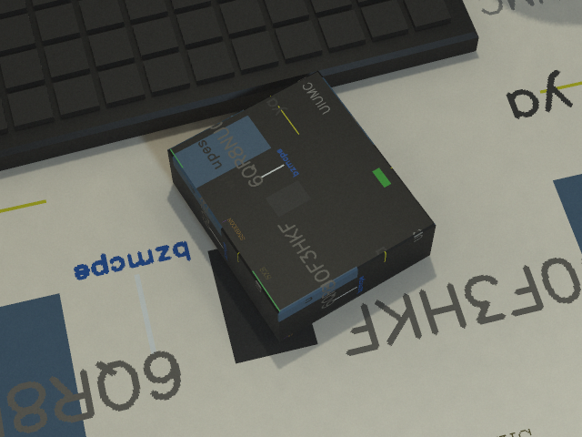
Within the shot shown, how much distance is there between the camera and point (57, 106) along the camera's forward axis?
1.763ft

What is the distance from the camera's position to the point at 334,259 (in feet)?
1.604

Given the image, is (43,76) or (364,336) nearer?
(364,336)

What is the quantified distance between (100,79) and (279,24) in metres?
0.079

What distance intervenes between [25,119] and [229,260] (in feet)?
0.337

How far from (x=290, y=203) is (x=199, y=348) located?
65 mm

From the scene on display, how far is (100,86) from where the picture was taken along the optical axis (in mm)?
541

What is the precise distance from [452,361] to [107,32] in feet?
0.652

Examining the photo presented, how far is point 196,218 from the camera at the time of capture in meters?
0.527

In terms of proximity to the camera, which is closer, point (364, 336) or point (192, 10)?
point (364, 336)

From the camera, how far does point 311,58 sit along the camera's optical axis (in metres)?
0.547

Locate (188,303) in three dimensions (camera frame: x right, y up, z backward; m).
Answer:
(-0.040, -0.033, -0.511)

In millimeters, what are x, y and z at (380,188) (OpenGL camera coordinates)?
(34, 12, -503)

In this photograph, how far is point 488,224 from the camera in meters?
0.526

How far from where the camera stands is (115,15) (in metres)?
0.555

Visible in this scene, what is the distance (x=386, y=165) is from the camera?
0.508m

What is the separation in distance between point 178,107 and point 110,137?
0.101 ft

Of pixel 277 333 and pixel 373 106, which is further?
pixel 373 106

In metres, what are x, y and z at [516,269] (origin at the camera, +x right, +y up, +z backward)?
(0.089, -0.020, -0.517)

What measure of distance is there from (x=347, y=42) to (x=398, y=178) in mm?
74

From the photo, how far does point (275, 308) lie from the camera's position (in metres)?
0.480
